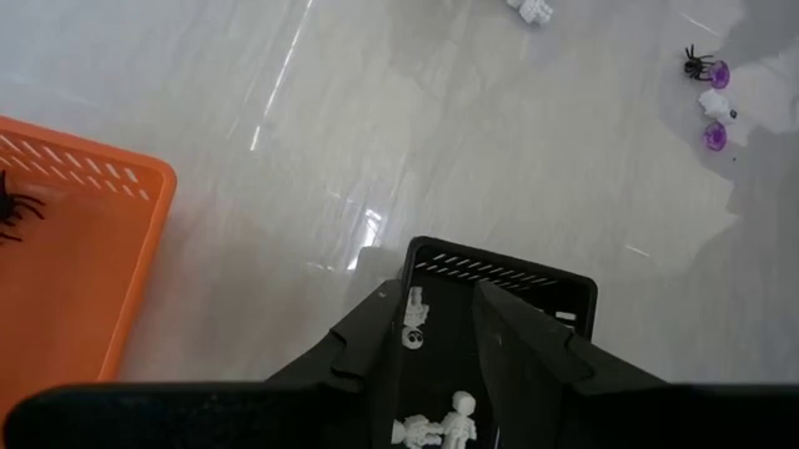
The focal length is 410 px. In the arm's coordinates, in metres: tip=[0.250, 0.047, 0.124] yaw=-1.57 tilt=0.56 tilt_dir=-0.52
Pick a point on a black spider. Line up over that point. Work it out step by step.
Black spider: at (13, 200)
Where the gripper would land: (355, 289)
Offset right in the picture ≈ -0.159 m
Offset up in the picture ≈ 0.042 m
Picture right, in the arm's axes = (cos(yaw), sin(yaw)) = (cos(-1.57), sin(-1.57)) = (0.001, -1.000)
Picture up, in the arm's axes = (-sin(yaw), cos(yaw)) = (1.000, 0.001)
Move = offset right × picture right + offset up × picture up = -0.159 × (0.001, -1.000) + 0.042 × (1.000, 0.001) = (0.042, 0.159) m
Target = tip + move = (0.250, 0.047) + (0.042, 0.159) = (0.292, 0.206) m
Distance to move = √(0.042² + 0.159²) = 0.164 m
Lined up before moving (within 0.02 m)? 0.164 ≥ 0.02, so no
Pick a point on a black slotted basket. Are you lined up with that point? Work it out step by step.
Black slotted basket: at (447, 266)
Where the gripper would land: (355, 289)
Offset right in the picture ≈ 0.046 m
Offset up in the picture ≈ 0.013 m
Picture right, in the arm's axes = (cos(yaw), sin(yaw)) = (cos(-1.57), sin(-1.57)) = (0.001, -1.000)
Picture up, in the arm's axes = (-sin(yaw), cos(yaw)) = (1.000, 0.001)
Move = offset right × picture right + offset up × picture up = 0.046 × (0.001, -1.000) + 0.013 × (1.000, 0.001) = (0.013, -0.046) m
Target = tip + move = (0.250, 0.047) + (0.013, -0.046) = (0.263, 0.001) m
Distance to move = √(0.013² + (-0.046)²) = 0.048 m
Lined up (within 0.02 m)? 0.048 ≥ 0.02, so no
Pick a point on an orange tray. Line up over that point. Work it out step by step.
Orange tray: at (73, 270)
Where the gripper would land: (355, 289)
Offset right in the picture ≈ -0.136 m
Offset up in the picture ≈ 0.011 m
Picture right, in the arm's axes = (cos(yaw), sin(yaw)) = (cos(-1.57), sin(-1.57)) = (0.001, -1.000)
Picture up, in the arm's axes = (-sin(yaw), cos(yaw)) = (1.000, 0.001)
Move = offset right × picture right + offset up × picture up = -0.136 × (0.001, -1.000) + 0.011 × (1.000, 0.001) = (0.011, 0.136) m
Target = tip + move = (0.250, 0.047) + (0.011, 0.136) = (0.261, 0.183) m
Distance to move = √(0.011² + 0.136²) = 0.136 m
Lined up before moving (within 0.02 m)? 0.136 ≥ 0.02, so no
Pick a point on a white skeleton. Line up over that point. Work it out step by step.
White skeleton: at (458, 424)
Where the gripper would land: (355, 289)
Offset right in the picture ≈ 0.059 m
Offset up in the picture ≈ -0.077 m
Picture right, in the arm's axes = (cos(yaw), sin(yaw)) = (cos(-1.57), sin(-1.57)) = (0.001, -1.000)
Picture up, in the arm's axes = (-sin(yaw), cos(yaw)) = (1.000, 0.001)
Move = offset right × picture right + offset up × picture up = 0.059 × (0.001, -1.000) + (-0.077) × (1.000, 0.001) = (-0.077, -0.059) m
Target = tip + move = (0.250, 0.047) + (-0.077, -0.059) = (0.173, -0.012) m
Distance to move = √((-0.077)² + (-0.059)²) = 0.097 m
Lined up before moving (within 0.02 m)? 0.097 ≥ 0.02, so no
